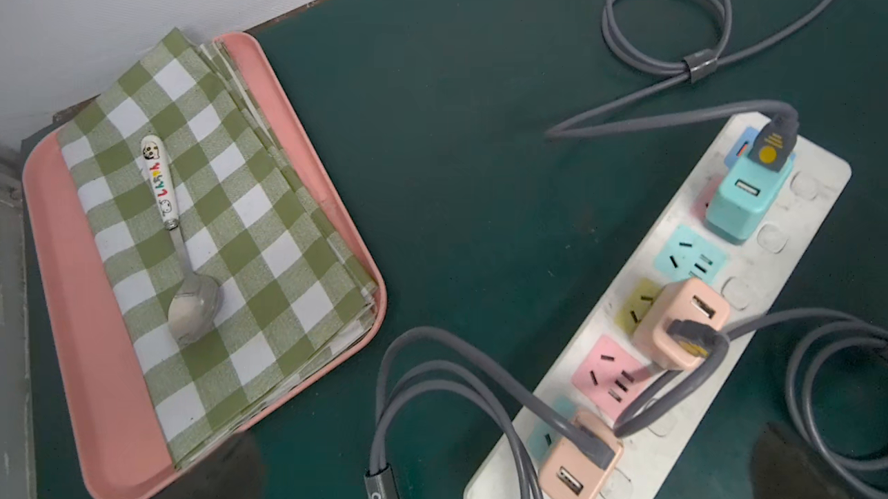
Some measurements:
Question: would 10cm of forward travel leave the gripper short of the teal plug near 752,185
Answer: yes

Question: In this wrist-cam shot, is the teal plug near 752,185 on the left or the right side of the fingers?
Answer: right

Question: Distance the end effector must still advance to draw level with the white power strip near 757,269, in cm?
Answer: 17.0

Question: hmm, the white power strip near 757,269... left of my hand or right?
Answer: right

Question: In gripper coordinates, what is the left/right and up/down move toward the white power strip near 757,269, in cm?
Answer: right 16.4, then down 7.2

